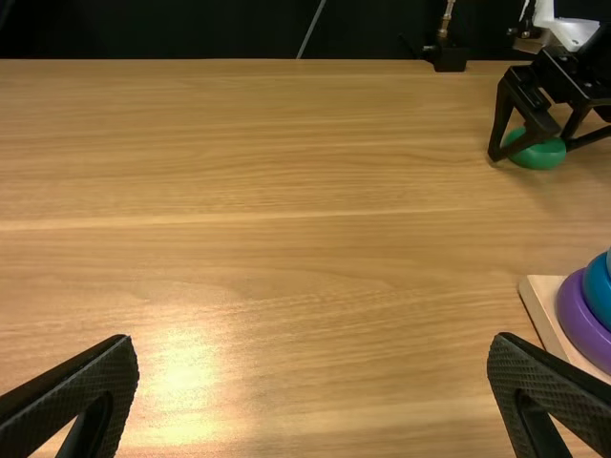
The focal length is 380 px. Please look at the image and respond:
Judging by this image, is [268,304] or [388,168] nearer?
[268,304]

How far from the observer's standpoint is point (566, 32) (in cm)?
33.3

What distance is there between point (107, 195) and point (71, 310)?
0.119 metres

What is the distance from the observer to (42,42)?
0.540m

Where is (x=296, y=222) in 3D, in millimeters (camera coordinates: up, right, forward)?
(4, -10, 306)

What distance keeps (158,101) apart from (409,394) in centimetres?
42.2

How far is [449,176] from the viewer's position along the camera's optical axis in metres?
0.360

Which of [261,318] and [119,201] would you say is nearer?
[261,318]

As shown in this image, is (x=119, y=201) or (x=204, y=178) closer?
(x=119, y=201)

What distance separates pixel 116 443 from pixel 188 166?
0.311 meters

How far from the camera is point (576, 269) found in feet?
0.918

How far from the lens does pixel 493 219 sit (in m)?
0.317

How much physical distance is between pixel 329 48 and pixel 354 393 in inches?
20.80

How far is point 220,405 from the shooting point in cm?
20.0

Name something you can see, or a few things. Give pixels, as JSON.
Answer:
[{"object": "purple ring", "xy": [578, 323]}]

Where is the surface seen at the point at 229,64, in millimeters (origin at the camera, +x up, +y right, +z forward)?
(240, -117, 547)

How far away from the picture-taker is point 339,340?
0.231 meters

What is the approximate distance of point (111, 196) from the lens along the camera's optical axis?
32.2 centimetres
